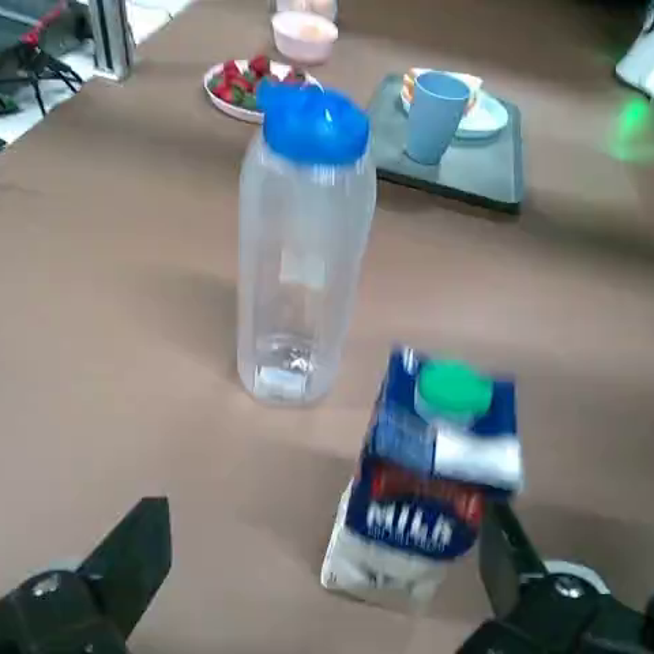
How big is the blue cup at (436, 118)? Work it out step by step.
Physical span ≈ 12.0 cm
Opposite edges: (427, 163), (445, 74)
Span in the image = √((445 - 427)² + (163 - 74)²) = 91 px
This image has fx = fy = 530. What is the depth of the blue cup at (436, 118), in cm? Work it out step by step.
Depth = focal length · physical span / span in the image = 530 · 12.0 / 91 = 69.9 cm
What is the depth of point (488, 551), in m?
0.129
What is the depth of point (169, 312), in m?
0.510
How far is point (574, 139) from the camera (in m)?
0.928
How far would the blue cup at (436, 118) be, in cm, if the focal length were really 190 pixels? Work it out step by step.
Depth = focal length · physical span / span in the image = 190 · 12.0 / 91 = 25.1 cm
